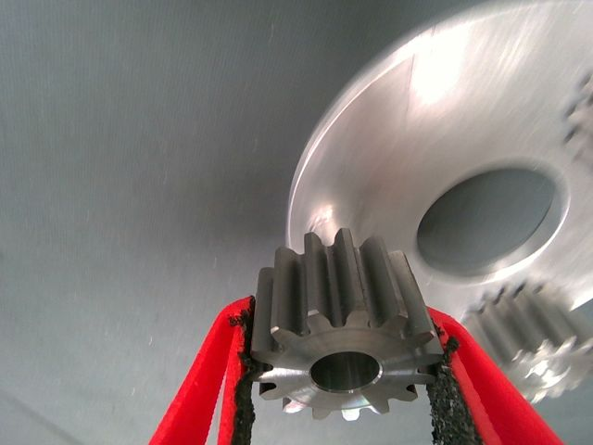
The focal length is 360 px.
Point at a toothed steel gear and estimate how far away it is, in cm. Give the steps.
Position in the image: (346, 342)
Edges: (252, 344), (425, 305)
Size in pixels = sqrt((425 - 252)^2 + (344 - 305)^2) = 177 px
True size ≈ 3.7 cm
Distance from the camera = focal length * true size / size in pixels = 360 * 3.7 / 177 = 7.5 cm
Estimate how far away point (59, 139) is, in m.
0.103
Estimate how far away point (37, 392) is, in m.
0.180
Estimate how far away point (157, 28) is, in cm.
8.8
